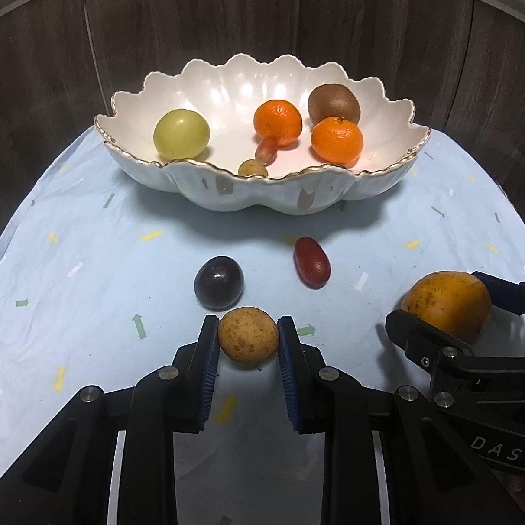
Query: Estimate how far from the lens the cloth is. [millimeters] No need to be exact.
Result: 148mm.
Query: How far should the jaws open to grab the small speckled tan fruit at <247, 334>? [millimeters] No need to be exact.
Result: My estimate is 25mm.
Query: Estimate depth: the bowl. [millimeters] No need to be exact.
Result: The depth is 285mm.
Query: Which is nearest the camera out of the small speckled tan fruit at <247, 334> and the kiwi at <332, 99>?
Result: It looks like the small speckled tan fruit is nearer.
